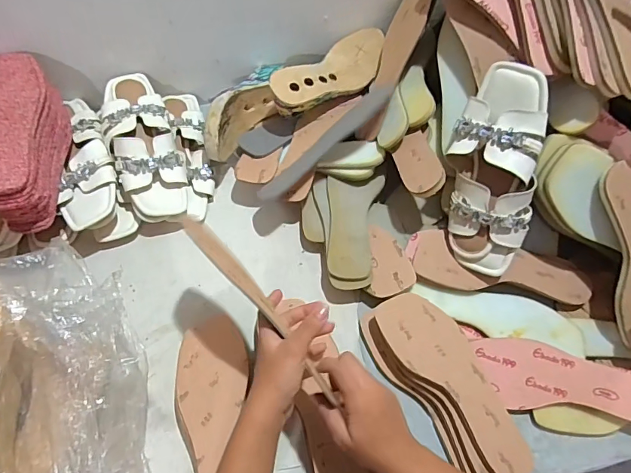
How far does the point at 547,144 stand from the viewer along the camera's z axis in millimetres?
535

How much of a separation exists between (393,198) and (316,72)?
23.0 cm

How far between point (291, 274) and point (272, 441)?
0.276 meters

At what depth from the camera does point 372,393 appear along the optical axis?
39.9 centimetres

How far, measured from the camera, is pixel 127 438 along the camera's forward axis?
16.08 inches

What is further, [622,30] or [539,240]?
[539,240]

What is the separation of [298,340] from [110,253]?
37.6cm

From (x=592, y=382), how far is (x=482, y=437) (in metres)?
0.162

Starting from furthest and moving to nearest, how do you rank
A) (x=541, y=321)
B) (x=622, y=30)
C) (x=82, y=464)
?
(x=541, y=321) → (x=622, y=30) → (x=82, y=464)

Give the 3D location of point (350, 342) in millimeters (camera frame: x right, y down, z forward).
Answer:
(46, 142, 562)

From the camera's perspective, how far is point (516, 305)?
58.9 centimetres

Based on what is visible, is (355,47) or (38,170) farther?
(355,47)

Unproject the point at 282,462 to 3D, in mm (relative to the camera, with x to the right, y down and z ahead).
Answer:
(-40, 269, 490)

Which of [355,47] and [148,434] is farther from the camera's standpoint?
[355,47]

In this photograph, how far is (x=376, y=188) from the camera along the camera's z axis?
0.634 metres

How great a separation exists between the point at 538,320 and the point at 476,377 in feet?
0.465

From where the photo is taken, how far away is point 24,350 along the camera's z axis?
0.435 m

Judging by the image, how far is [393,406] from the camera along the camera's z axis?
408mm

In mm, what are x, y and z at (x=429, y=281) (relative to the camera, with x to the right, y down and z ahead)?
(155, 63, 587)

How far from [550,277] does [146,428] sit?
56.5 centimetres

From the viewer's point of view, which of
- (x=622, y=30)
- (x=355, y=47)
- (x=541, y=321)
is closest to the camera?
(x=622, y=30)

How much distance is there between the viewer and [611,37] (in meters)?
0.472

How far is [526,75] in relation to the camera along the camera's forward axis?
518mm
